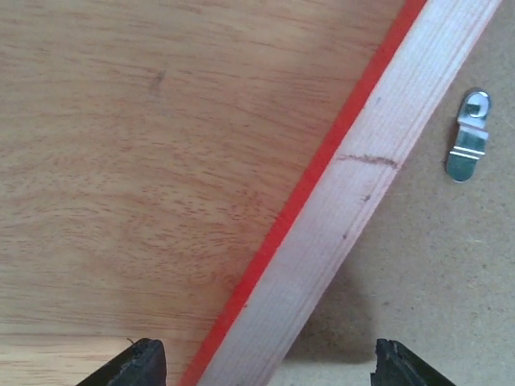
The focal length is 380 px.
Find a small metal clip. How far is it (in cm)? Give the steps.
Location: (466, 153)
Opposite edges: (459, 182), (482, 91)
Apparent size = √((482 − 459)² + (182 − 91)²) = 94 px
Real size ≈ 2.5 cm
Distance = focal length × real size ÷ apparent size = 380 × 2.5 ÷ 94 = 10.1 cm
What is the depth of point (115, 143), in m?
0.098
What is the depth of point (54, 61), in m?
0.095
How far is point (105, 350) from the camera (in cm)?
10.6
